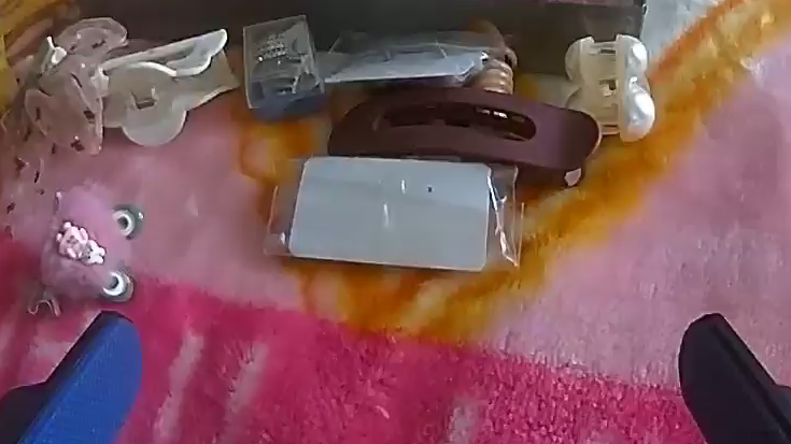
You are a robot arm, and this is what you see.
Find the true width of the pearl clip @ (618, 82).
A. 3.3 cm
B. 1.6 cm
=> A
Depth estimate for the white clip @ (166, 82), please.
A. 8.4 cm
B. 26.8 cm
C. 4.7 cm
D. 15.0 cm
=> B
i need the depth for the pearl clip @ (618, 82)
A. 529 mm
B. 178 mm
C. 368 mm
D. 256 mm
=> D
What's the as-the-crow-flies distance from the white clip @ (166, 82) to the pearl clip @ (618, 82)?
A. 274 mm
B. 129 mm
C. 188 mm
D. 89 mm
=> C
